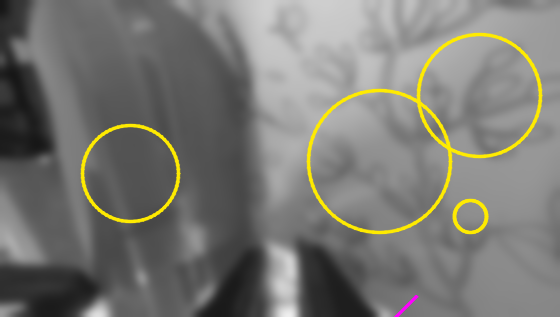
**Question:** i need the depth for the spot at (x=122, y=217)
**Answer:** 75 mm.

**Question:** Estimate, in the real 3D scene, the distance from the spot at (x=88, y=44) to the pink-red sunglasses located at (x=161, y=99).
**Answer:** 20 mm.

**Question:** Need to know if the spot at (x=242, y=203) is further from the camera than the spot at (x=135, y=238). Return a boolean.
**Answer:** True

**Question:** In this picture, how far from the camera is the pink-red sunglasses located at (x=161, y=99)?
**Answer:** 75 mm.

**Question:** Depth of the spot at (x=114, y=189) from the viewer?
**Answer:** 72 mm.

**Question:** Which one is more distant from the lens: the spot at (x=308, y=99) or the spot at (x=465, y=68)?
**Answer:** The spot at (x=308, y=99).

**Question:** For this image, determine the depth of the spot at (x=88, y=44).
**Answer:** 65 mm.

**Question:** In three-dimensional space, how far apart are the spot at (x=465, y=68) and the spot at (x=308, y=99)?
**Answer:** 38 mm.

